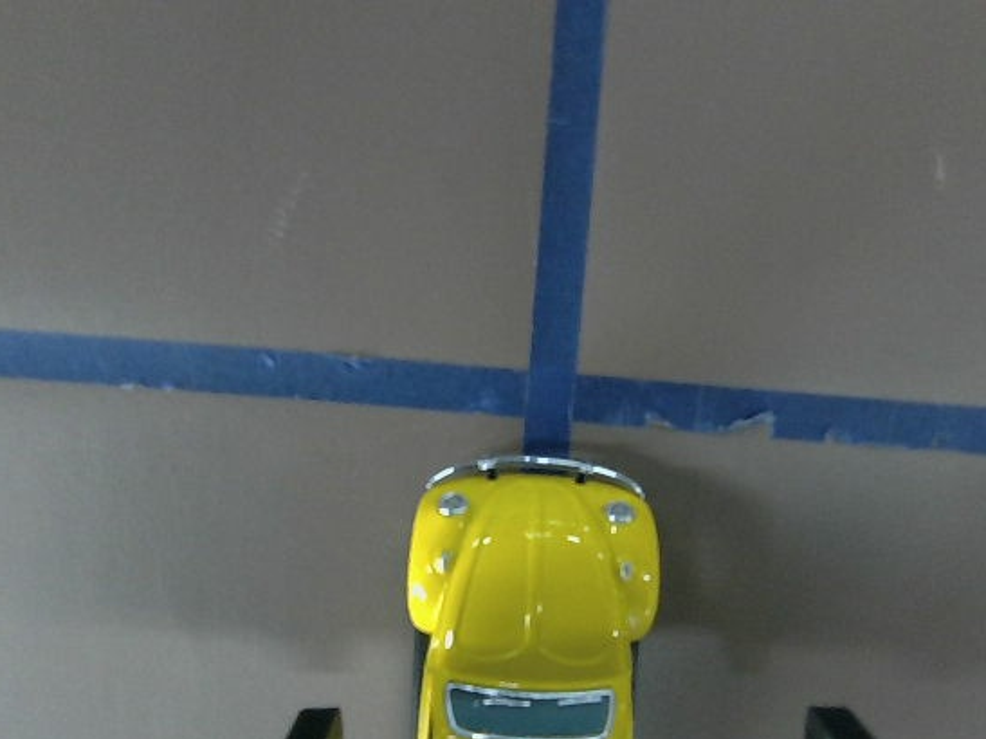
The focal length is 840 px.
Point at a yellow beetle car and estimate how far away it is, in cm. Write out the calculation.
Position in the image: (532, 566)
Opposite edges: (422, 659), (633, 663)
Size in the image = sqrt((633 - 422)**2 + (663 - 659)**2) = 211 px
Actual size ~ 3.7 cm
Depth = focal length * actual size / size in the image = 840 * 3.7 / 211 = 14.7 cm
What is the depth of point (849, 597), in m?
0.177
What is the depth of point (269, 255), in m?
0.167
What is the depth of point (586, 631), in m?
0.146
